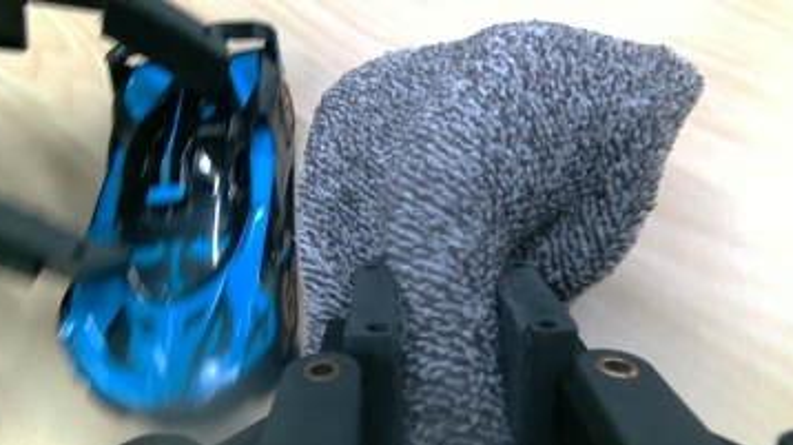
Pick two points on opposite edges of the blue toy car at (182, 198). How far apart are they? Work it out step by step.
Physical size ≈ 12.1 cm
Opposite edges: (63, 342), (282, 78)
Apparent size = sqrt((282 - 63)^2 + (342 - 78)^2) = 343 px
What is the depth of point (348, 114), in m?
0.101
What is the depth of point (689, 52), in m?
0.214
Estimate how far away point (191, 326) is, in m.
0.144
